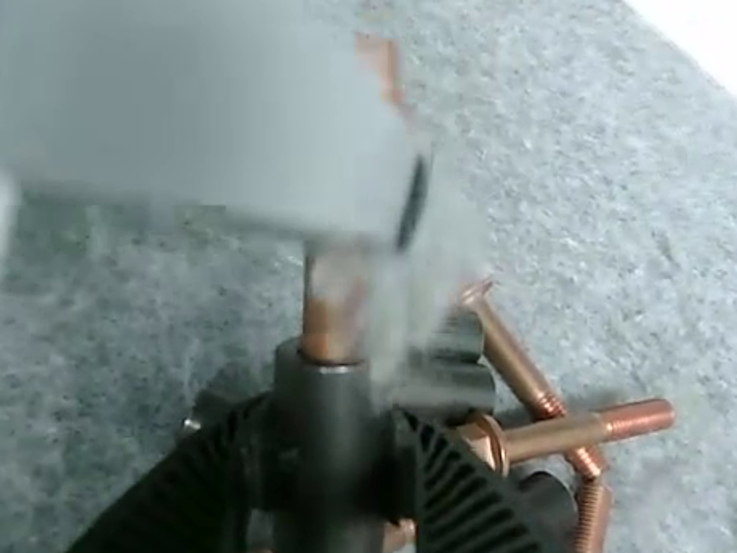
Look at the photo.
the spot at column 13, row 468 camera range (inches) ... 6.2
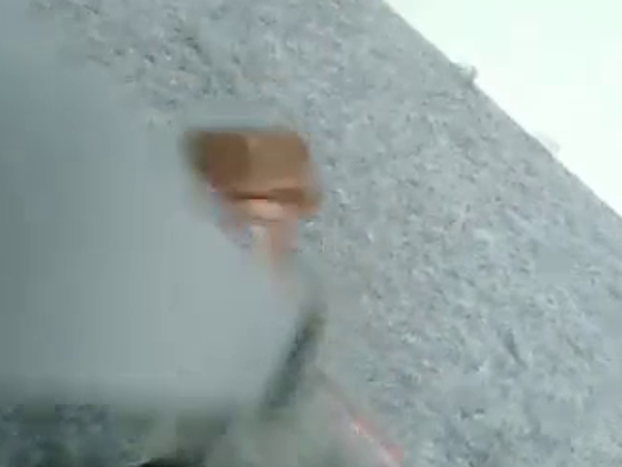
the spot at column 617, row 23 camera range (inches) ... 17.9
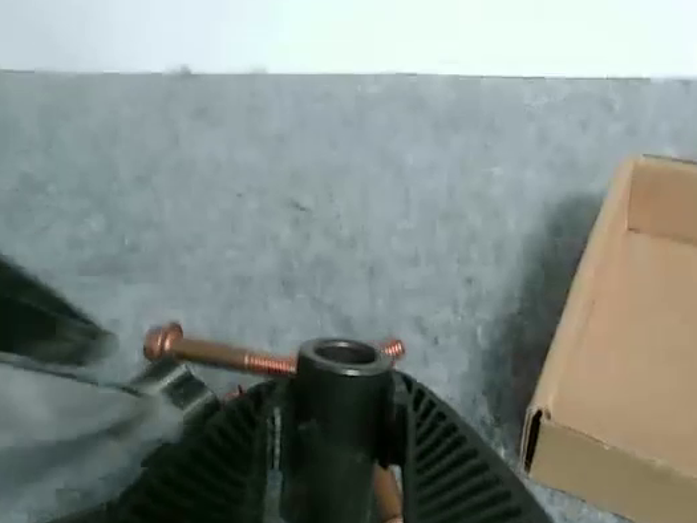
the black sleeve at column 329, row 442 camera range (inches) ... 4.5
